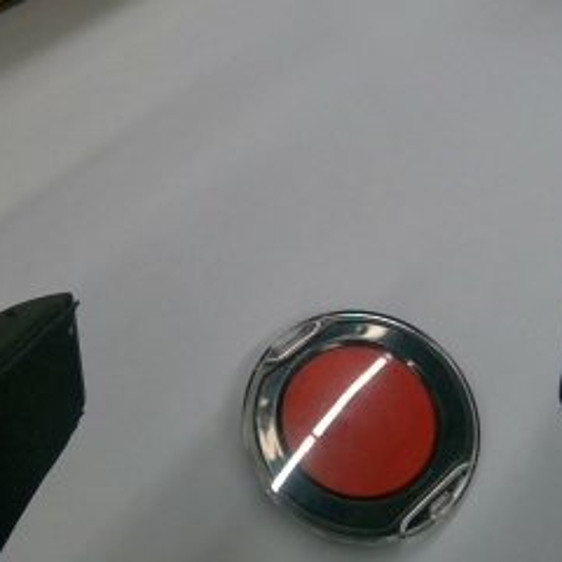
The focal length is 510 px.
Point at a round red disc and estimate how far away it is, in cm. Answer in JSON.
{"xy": [357, 417], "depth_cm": 13.2}
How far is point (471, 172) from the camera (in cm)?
18.7
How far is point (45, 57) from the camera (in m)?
0.235
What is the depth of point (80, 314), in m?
0.162
